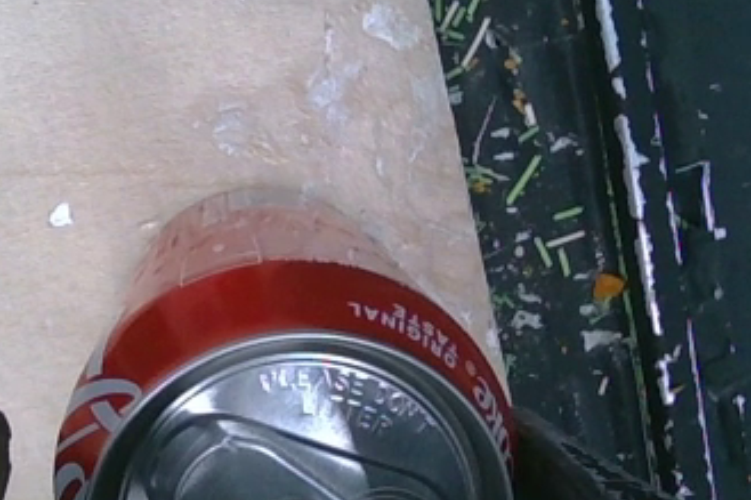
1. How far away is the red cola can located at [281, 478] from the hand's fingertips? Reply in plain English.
Around 4 cm, I'd say.
